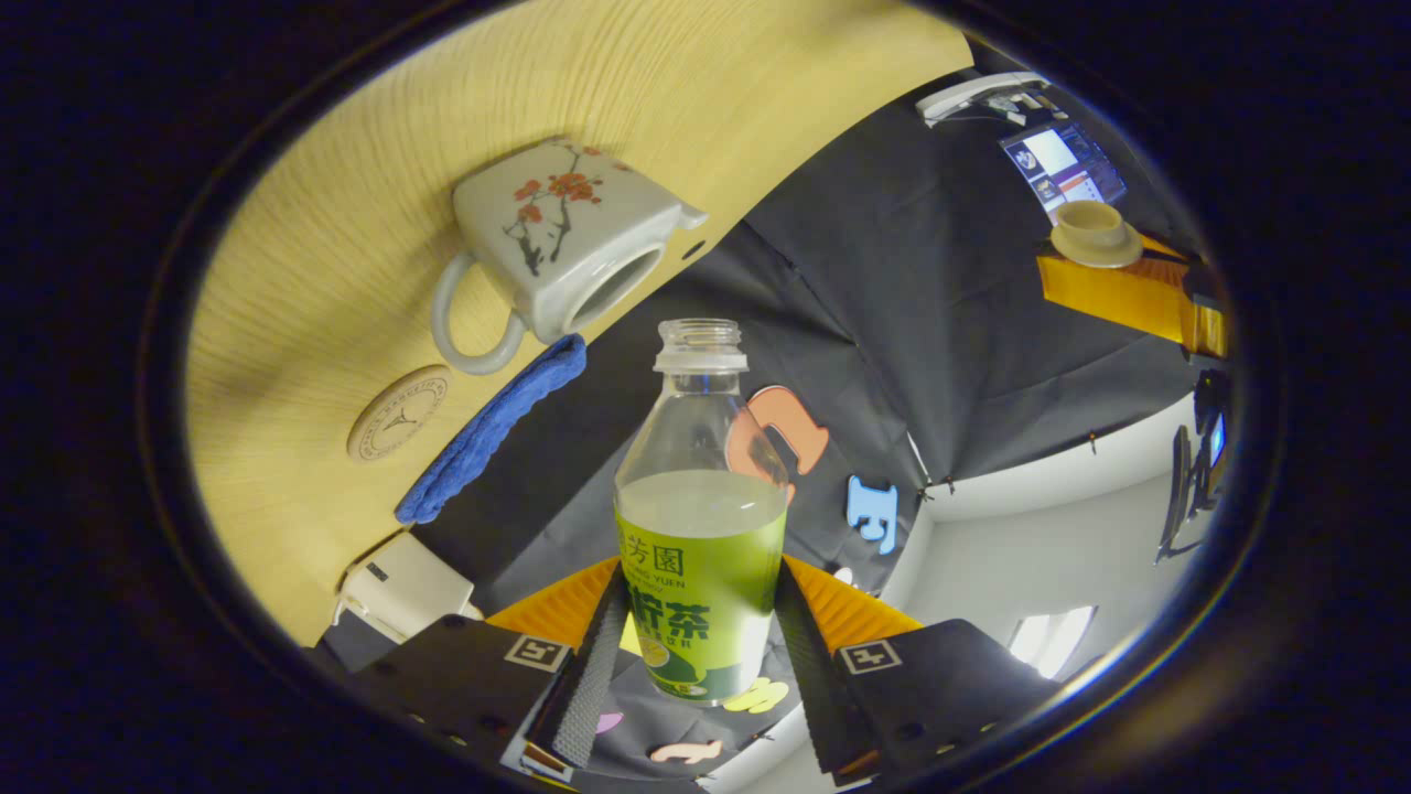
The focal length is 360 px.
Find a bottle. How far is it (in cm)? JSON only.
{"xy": [702, 478], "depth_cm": 10.6}
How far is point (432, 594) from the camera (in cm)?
32.1
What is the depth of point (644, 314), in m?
0.725
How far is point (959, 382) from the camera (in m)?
0.867
